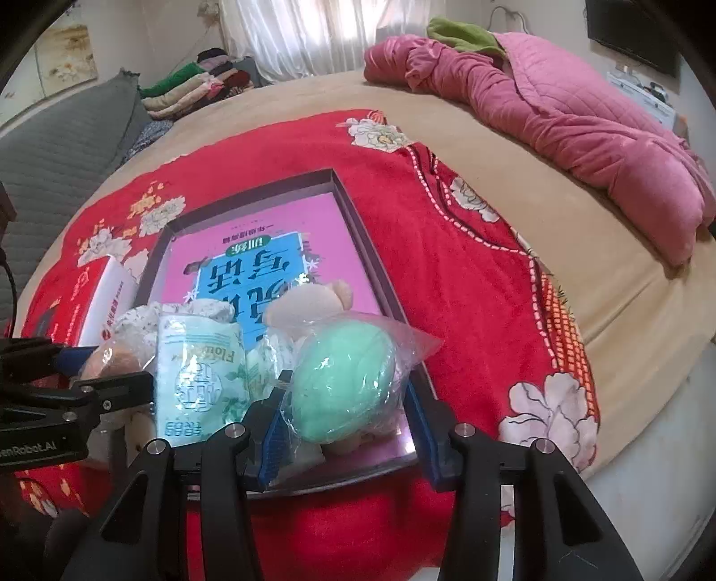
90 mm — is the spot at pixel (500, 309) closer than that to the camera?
no
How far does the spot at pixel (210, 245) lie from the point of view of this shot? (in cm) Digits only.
28.1
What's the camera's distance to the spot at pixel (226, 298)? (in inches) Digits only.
9.0
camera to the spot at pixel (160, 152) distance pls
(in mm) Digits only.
707
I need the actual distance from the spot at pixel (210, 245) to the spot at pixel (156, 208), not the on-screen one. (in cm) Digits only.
25.3
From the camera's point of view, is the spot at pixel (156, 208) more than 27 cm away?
yes
